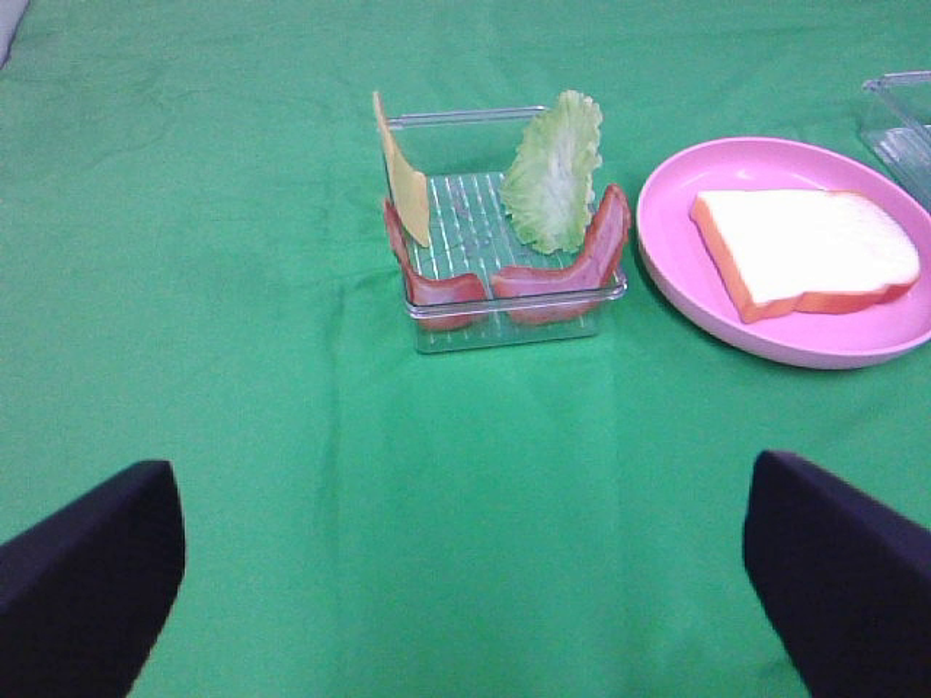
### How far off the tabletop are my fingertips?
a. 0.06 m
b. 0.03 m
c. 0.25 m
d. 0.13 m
c.

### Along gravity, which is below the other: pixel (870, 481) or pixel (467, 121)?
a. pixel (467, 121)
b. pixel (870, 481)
b.

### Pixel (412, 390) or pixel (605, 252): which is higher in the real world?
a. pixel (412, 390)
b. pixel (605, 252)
b.

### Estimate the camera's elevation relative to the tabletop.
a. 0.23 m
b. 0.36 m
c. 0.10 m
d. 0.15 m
b.

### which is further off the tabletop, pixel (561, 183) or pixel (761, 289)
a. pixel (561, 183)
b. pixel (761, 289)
a.

